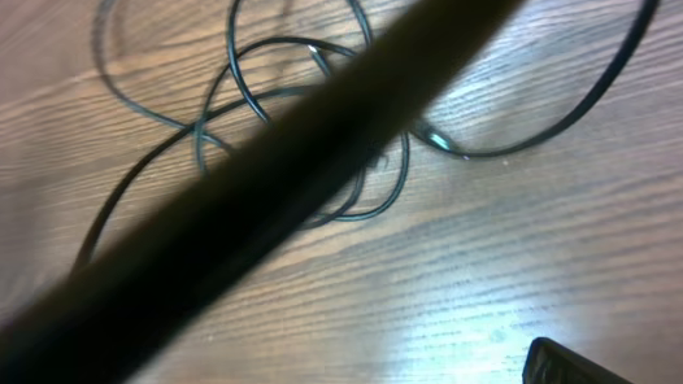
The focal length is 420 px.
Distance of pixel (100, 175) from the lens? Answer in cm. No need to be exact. Approximately 36 cm.
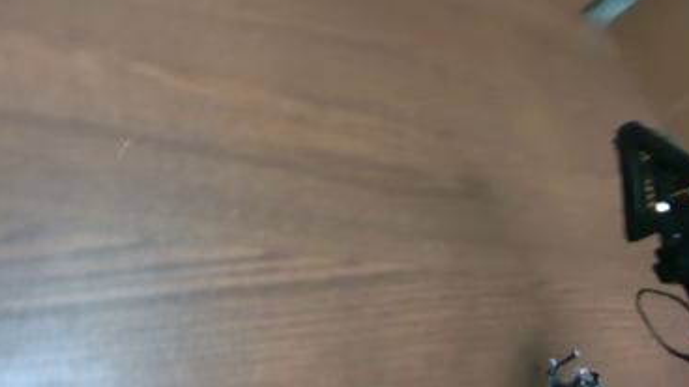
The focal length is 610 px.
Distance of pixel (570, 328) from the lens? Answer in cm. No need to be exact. Approximately 64 cm.
